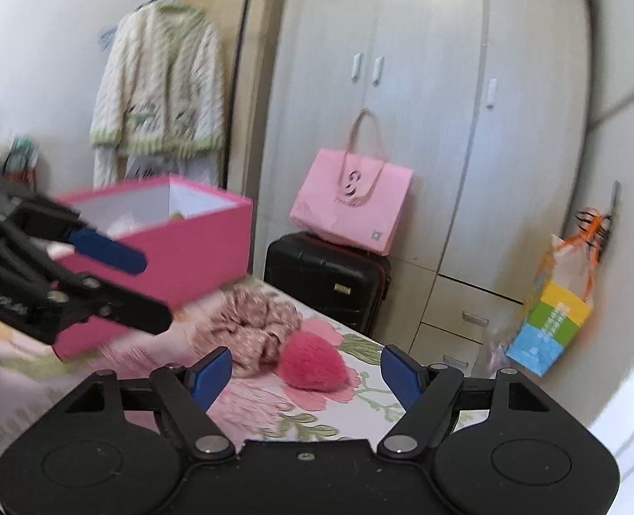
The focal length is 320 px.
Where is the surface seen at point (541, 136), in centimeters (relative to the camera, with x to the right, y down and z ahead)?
(64.8, -36.1, 70.5)

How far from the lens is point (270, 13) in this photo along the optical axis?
1059mm

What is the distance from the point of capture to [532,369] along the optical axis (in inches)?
20.26

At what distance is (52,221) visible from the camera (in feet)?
0.474

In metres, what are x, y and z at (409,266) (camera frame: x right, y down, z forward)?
(0.302, 0.028, 1.012)

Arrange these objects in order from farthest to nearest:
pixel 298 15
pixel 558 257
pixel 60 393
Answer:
1. pixel 298 15
2. pixel 558 257
3. pixel 60 393

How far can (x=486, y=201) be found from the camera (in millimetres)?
844

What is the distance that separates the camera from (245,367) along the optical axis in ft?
0.904

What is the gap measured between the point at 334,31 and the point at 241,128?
586 mm

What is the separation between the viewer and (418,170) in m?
0.912

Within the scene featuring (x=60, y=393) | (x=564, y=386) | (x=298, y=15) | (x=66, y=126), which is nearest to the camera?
(x=60, y=393)

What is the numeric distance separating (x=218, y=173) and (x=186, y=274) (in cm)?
116.1

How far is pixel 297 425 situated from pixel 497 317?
91.7 cm

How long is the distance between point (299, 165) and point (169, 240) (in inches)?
32.94

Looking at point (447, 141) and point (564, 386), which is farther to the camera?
point (447, 141)

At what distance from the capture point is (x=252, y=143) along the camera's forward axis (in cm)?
129.8

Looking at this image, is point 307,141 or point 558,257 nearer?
point 558,257

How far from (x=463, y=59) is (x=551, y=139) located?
0.341 meters

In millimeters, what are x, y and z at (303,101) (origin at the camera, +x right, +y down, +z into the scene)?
(-43, -536, 1005)

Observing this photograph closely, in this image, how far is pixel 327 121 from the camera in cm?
99.2

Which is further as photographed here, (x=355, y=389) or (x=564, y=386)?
(x=564, y=386)

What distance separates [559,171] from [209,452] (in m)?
1.025

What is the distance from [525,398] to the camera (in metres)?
0.068
